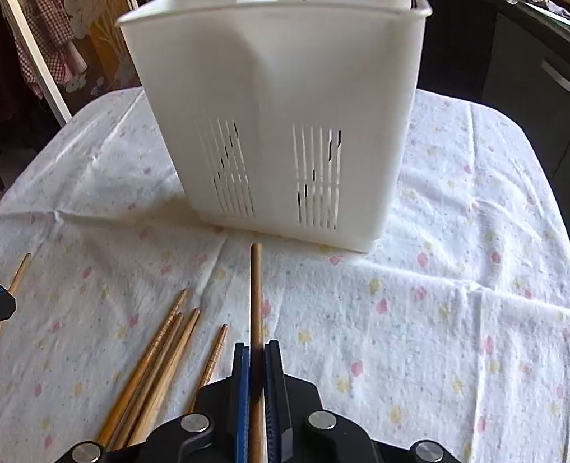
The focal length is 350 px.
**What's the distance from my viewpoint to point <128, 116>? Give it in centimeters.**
38.3 centimeters

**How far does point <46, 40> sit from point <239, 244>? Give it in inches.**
52.0 inches

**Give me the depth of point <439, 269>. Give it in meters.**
0.215 meters

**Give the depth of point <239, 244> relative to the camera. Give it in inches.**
9.4 inches

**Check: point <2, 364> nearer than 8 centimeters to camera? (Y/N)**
N

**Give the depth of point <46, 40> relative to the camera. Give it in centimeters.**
92.5 centimeters

